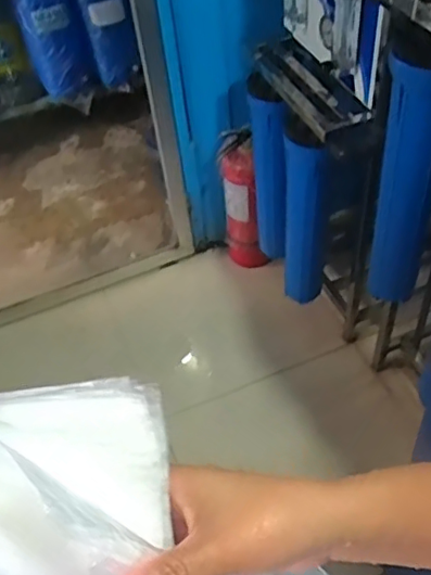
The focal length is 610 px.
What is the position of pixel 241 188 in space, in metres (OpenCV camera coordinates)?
(0.076, -0.276, 1.746)

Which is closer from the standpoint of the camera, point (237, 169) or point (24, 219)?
point (237, 169)

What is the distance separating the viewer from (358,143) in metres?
1.250

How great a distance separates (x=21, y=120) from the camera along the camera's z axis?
251.9 cm

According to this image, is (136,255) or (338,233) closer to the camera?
(338,233)

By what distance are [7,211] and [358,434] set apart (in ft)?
5.080

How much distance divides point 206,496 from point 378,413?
134.8 centimetres

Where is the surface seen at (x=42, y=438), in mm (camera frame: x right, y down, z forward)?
(-88, 78, 321)

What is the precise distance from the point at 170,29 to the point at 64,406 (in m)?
1.350

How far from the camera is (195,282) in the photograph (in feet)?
6.449

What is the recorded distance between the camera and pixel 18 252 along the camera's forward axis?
2.196 m

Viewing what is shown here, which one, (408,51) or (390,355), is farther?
(390,355)

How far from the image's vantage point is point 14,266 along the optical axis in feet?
7.008

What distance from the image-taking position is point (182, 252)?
2.025m

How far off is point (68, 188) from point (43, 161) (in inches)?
8.87

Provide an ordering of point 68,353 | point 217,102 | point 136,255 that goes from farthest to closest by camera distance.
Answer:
point 136,255 → point 68,353 → point 217,102

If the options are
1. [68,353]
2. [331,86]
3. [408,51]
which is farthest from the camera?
[68,353]

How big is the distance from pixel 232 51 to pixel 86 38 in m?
0.976

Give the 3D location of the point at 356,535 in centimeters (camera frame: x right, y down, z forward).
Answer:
(7.2, 12.7, 30.2)

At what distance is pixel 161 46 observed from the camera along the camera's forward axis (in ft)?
5.008

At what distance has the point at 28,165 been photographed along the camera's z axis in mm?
2577

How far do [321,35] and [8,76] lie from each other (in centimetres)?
150.7

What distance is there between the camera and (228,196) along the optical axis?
1.823 meters
